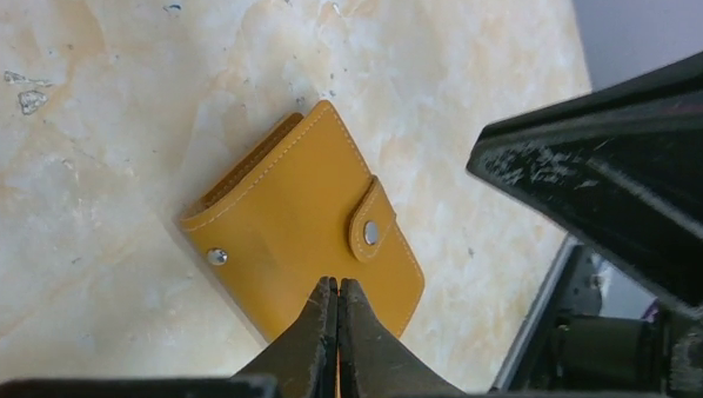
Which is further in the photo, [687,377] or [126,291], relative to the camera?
[687,377]

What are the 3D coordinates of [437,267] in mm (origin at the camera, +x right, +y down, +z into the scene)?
(48, 39, 285)

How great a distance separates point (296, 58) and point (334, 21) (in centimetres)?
3.2

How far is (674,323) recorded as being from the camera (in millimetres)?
318

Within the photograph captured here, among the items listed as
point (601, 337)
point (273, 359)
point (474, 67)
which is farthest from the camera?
point (601, 337)

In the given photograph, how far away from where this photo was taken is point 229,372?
0.180 metres

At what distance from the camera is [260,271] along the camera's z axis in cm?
17.5

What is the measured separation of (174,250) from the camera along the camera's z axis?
0.550 ft

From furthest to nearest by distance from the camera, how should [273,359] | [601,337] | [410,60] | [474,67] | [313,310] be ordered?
[601,337]
[474,67]
[410,60]
[313,310]
[273,359]

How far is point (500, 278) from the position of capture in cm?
34.1

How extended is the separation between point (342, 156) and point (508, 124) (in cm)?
6.7

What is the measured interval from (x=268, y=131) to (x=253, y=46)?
0.033 meters

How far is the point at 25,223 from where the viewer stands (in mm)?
135

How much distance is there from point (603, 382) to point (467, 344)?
11.5 cm

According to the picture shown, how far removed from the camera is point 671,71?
0.149 m

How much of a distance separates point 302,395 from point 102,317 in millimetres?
105

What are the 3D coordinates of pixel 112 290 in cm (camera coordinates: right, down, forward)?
(-7.3, 2.8, 15.1)

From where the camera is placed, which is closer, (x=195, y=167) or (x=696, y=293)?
(x=696, y=293)

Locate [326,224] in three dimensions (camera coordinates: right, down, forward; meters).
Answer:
(-0.010, 0.010, 0.196)

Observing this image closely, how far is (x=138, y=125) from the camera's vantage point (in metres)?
0.161

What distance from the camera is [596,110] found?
6.10 inches

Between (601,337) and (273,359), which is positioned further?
(601,337)

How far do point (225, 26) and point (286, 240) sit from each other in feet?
0.269
